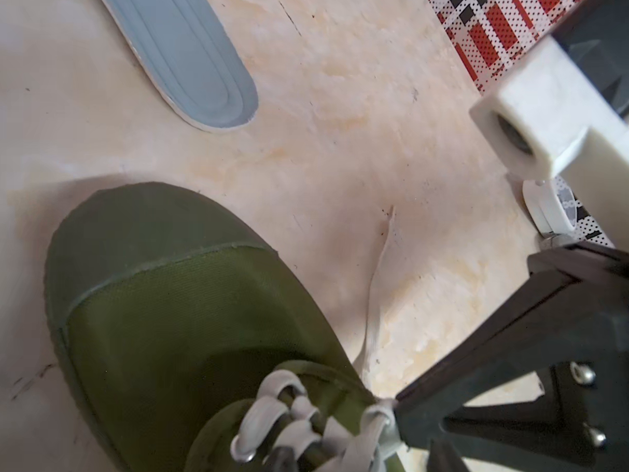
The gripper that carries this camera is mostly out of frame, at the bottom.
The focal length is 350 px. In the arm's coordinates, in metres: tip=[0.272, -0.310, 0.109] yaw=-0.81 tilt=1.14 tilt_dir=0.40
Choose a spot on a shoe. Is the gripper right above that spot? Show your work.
Shoe: at (180, 309)
Going straight down, the gripper lands at: (326, 465)
Gap right in the picture ~ -0.046 m
Gap up in the picture ~ 0.051 m
Picture right, in the arm's axes = (cos(yaw), sin(yaw)) = (cos(-0.81), sin(-0.81)) = (0.689, -0.724)
Picture up, in the arm's axes = (-sin(yaw), cos(yaw)) = (0.724, 0.689)
Move = gap right * picture right + gap up * picture up = -0.046 * (0.689, -0.724) + 0.051 * (0.724, 0.689) = (0.005, 0.068) m
Target = tip + move = (0.272, -0.310) + (0.005, 0.068) = (0.277, -0.242) m
Length of the move = sqrt(0.005**2 + 0.068**2) = 0.068 m
Lined up (within 0.02 m)? 0.068 >= 0.02, so no
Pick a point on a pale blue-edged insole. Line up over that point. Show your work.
Pale blue-edged insole: at (163, 13)
Going straight down, the gripper lands at: (326, 465)
Gap right in the picture ~ -0.096 m
Gap up in the picture ~ 0.233 m
Picture right, in the arm's axes = (cos(yaw), sin(yaw)) = (cos(-0.81), sin(-0.81)) = (0.689, -0.724)
Picture up, in the arm's axes = (-sin(yaw), cos(yaw)) = (0.724, 0.689)
Move = gap right * picture right + gap up * picture up = -0.096 * (0.689, -0.724) + 0.233 * (0.724, 0.689) = (0.103, 0.230) m
Target = tip + move = (0.272, -0.310) + (0.103, 0.230) = (0.375, -0.080) m
Length of the move = sqrt(0.103**2 + 0.230**2) = 0.252 m
Lined up to begin with (within 0.02 m)? 0.252 >= 0.02, so no
